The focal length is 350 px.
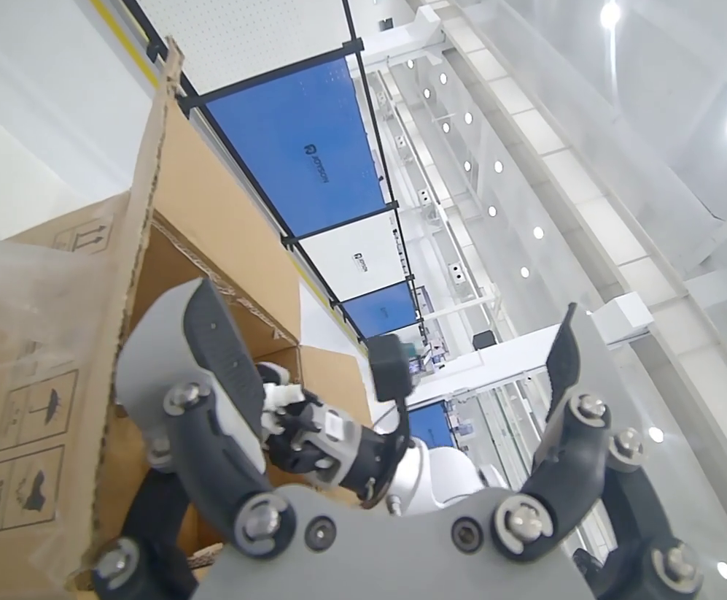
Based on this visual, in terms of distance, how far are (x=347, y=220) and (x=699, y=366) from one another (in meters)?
7.317

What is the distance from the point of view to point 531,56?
7714 millimetres

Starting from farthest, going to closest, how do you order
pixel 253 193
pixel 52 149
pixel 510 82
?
pixel 510 82 > pixel 253 193 > pixel 52 149

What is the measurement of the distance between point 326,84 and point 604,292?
305.55 inches

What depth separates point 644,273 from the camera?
21.837 feet

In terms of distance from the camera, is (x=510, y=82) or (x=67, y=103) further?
(x=510, y=82)

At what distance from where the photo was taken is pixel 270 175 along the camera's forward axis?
2864mm

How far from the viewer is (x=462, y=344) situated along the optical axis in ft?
28.032

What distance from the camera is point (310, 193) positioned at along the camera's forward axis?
3.095 meters

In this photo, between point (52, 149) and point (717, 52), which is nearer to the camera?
point (52, 149)

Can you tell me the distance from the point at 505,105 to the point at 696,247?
5341mm

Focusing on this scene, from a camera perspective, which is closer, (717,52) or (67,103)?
(67,103)

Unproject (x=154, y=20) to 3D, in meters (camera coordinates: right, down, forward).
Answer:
(-1.140, -1.508, 1.831)

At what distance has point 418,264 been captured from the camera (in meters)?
8.783

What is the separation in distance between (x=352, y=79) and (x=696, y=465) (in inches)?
368.06

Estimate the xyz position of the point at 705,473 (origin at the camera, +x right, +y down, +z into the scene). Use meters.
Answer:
(6.947, 3.587, 6.188)

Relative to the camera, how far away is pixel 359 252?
396.7 cm

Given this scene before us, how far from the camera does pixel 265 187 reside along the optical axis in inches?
116.78

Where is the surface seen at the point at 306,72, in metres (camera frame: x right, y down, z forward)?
(-0.375, -1.481, 2.223)

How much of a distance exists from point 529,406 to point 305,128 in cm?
805.7

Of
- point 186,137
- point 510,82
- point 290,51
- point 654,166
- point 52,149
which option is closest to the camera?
point 186,137

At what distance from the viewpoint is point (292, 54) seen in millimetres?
2112

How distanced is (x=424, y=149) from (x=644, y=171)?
5381mm
